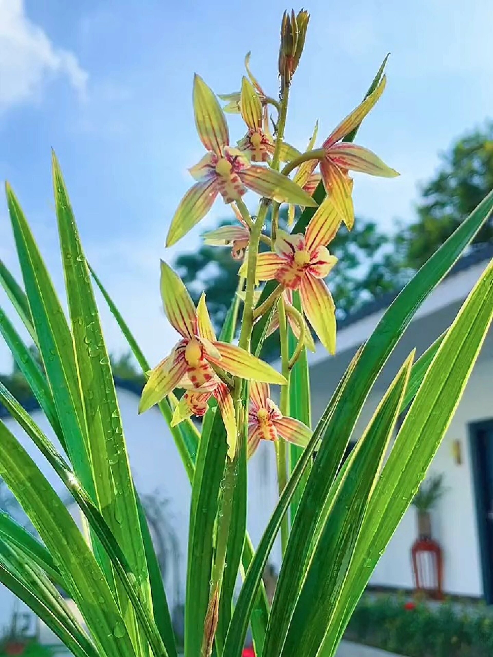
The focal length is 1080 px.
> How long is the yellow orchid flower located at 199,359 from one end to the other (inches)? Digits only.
2.5
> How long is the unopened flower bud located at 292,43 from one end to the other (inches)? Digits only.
1.0
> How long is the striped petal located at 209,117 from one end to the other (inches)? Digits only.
1.1
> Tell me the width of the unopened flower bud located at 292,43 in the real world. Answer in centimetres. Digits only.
0.8
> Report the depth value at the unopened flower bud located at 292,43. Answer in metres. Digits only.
0.360
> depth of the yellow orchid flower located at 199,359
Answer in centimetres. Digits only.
33.3
